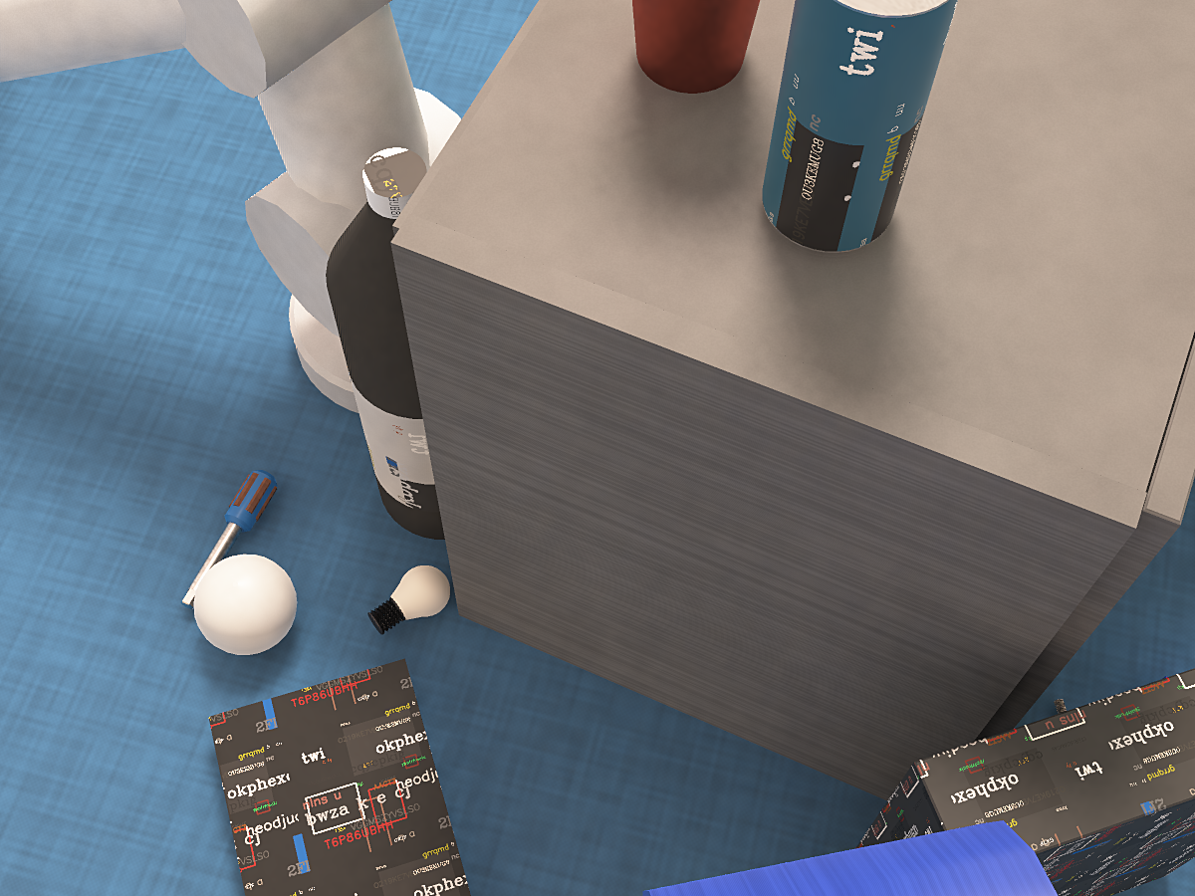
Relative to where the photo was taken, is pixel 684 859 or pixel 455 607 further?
pixel 455 607

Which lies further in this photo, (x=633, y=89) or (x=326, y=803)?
(x=326, y=803)

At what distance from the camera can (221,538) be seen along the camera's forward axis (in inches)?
36.53

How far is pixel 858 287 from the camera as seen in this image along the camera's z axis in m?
0.576

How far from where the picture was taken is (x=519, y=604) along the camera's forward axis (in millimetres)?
859

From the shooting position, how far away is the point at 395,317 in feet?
2.407

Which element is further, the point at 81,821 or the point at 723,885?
the point at 81,821

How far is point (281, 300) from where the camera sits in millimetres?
1033

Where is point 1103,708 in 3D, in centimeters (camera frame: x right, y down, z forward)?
(21.2, 10.9, 61.7)

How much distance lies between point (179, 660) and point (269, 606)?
0.270 feet

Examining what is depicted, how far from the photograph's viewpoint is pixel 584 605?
816 millimetres

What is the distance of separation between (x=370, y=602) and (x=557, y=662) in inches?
4.86

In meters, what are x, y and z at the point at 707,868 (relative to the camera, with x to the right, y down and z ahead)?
(0.063, 0.242, 0.847)

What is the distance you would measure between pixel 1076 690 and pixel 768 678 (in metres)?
0.232

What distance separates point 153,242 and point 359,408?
306 mm

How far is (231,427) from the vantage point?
0.983 metres

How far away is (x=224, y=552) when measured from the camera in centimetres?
92.5
